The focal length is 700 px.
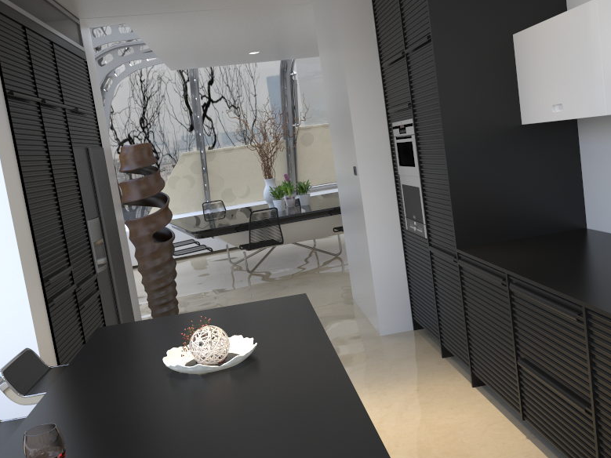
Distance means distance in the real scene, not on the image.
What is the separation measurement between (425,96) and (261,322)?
1980 millimetres

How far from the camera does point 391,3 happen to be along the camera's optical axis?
15.5ft

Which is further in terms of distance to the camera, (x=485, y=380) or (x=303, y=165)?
(x=303, y=165)

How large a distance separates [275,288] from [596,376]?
223 inches

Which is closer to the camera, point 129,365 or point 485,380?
point 129,365

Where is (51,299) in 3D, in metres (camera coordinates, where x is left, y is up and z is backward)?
(1.47, -0.41, -4.08)

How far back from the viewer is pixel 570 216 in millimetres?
4102

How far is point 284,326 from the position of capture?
2852 millimetres

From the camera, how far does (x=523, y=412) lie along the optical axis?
11.1 feet

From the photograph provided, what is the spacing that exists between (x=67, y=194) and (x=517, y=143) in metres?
2.97

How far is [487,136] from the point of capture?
400 centimetres

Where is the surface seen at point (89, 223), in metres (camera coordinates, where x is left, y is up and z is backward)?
(1.61, 0.04, -5.24)

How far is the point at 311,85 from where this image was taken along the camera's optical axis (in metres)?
12.1

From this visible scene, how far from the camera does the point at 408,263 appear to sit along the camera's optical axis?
5.44 meters

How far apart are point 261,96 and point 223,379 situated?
10.0 meters

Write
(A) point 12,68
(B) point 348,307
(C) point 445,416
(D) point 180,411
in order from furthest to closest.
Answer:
(B) point 348,307, (A) point 12,68, (C) point 445,416, (D) point 180,411

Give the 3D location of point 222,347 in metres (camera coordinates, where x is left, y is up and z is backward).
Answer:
(0.29, -0.41, -2.45)

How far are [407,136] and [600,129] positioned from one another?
1.36 m

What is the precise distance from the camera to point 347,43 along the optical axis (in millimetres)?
5268

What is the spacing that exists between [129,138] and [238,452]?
10236 millimetres

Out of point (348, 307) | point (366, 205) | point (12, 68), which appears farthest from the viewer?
point (348, 307)

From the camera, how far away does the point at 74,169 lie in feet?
16.8

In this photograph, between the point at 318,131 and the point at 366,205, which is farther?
the point at 318,131
